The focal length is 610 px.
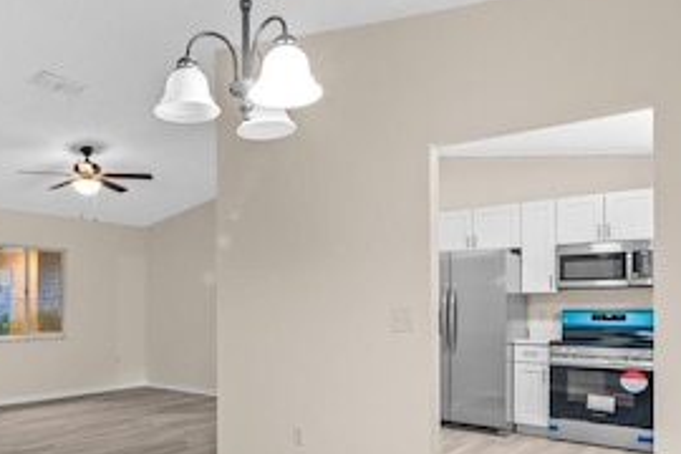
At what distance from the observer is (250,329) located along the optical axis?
12.8 feet

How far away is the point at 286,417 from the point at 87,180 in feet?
10.4

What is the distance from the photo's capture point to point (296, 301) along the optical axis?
3762mm

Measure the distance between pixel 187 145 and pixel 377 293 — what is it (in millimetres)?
3566

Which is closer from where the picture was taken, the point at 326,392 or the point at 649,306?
the point at 326,392

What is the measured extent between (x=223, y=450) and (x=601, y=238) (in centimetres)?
379

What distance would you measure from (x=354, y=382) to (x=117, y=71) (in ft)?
9.29

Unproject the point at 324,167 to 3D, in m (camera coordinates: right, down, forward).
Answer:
(-0.15, -0.33, 3.75)

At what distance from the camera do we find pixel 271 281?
12.7 ft

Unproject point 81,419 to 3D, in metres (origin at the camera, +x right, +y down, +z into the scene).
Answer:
(-2.79, 2.07, 5.94)

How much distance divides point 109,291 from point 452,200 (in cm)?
487

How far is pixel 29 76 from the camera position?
4274mm

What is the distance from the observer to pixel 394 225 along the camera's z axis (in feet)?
11.5

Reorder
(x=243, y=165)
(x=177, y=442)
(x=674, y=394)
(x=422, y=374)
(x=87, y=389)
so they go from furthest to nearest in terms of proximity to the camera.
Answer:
(x=87, y=389) > (x=177, y=442) > (x=243, y=165) > (x=422, y=374) > (x=674, y=394)

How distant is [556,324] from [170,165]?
168 inches

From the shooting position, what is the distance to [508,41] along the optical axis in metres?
3.29

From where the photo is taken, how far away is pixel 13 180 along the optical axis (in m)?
6.25

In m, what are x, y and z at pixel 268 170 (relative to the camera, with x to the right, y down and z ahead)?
(-0.50, -0.34, 3.94)

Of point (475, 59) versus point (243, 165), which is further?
point (243, 165)

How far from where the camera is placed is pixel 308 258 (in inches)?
148

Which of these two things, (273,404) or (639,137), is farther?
(639,137)

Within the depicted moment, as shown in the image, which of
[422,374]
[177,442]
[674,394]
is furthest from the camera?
[177,442]

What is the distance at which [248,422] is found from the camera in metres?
3.85
